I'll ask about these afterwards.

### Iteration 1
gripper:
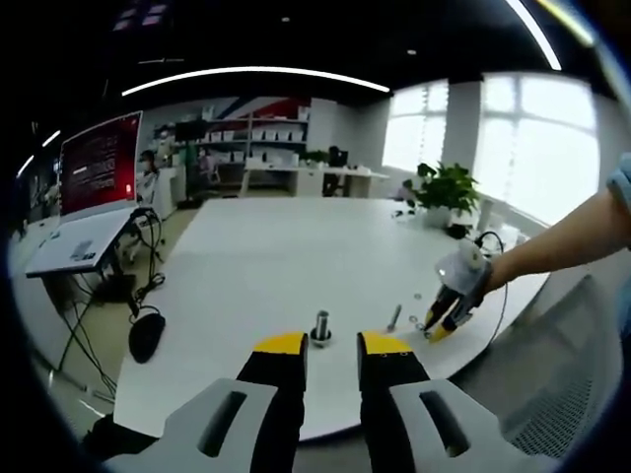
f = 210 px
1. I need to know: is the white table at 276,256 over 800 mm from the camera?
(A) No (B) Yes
(A)
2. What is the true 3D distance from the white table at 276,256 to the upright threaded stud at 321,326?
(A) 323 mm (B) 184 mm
(A)
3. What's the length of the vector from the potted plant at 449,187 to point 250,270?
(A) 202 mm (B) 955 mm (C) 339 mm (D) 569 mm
(B)
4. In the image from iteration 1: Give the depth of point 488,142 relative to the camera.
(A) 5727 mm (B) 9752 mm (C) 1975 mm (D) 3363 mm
(C)
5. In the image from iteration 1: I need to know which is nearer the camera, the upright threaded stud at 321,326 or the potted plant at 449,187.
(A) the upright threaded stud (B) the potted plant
(A)

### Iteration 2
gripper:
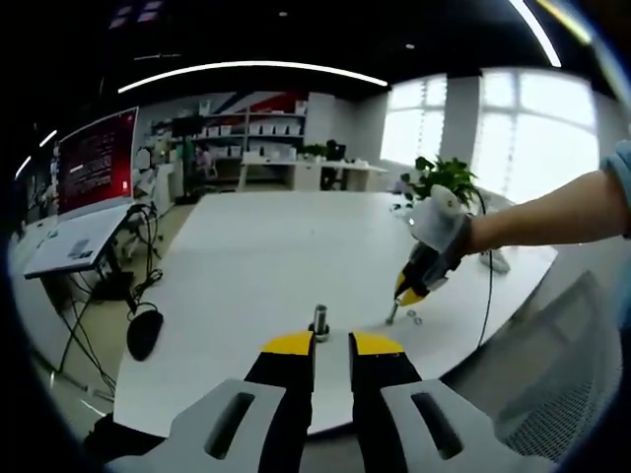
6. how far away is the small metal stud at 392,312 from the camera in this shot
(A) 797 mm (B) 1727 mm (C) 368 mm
(C)
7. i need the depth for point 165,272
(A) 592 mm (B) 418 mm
(B)
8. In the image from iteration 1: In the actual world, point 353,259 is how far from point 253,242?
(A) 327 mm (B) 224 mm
(A)
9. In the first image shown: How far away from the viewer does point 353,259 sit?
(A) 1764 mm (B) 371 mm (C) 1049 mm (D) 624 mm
(D)
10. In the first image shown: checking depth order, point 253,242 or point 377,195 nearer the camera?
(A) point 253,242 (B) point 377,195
(A)
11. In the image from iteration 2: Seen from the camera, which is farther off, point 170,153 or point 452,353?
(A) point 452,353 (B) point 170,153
(B)
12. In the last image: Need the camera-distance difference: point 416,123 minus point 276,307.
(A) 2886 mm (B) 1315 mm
(A)
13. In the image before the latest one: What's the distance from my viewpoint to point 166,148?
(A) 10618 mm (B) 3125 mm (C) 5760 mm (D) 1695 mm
(B)
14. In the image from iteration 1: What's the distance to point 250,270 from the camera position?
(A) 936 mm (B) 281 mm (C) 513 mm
(C)
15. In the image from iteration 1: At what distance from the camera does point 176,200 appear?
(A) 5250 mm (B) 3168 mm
(B)
